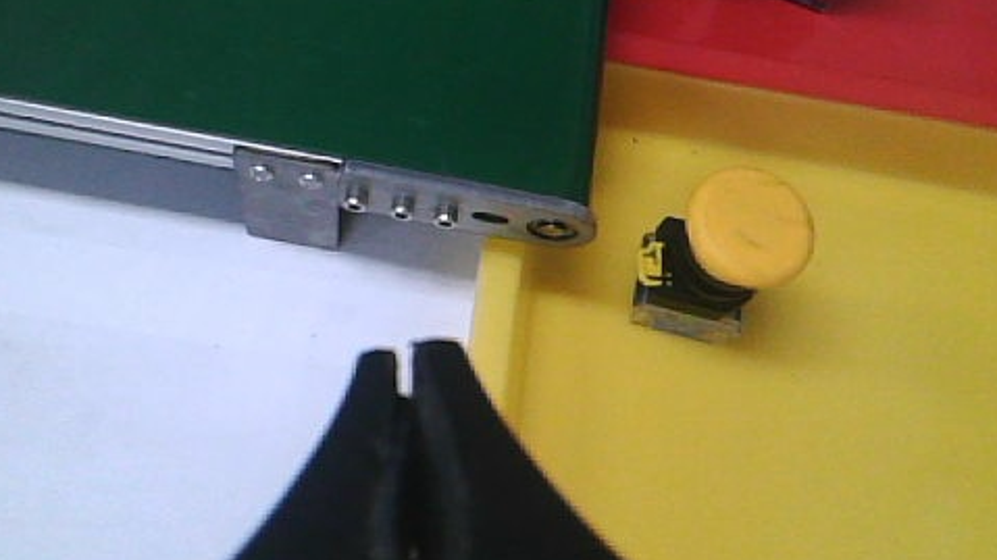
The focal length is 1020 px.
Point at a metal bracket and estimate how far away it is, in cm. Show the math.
Pixel: (290, 190)
Edge pixels: (241, 190), (337, 204)
Span in pixels = √((337 − 241)² + (204 − 190)²) = 97 px
Real span ≈ 3.2 cm
Depth = focal length × real span ÷ span in pixels = 1020 × 3.2 ÷ 97 = 33.6 cm
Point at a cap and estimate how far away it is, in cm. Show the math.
Pixel: (748, 221)
Edge pixels: (687, 228), (812, 228)
Span in pixels = 812 − 687 = 125 px
Real span ≈ 3.6 cm
Depth = focal length × real span ÷ span in pixels = 1020 × 3.6 ÷ 125 = 29.4 cm
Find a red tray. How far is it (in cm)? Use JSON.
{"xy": [956, 19], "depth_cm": 43.3}
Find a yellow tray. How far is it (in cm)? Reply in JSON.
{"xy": [839, 484], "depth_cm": 34.4}
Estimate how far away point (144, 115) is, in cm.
31.1
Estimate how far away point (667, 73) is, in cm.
37.8
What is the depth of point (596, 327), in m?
0.363
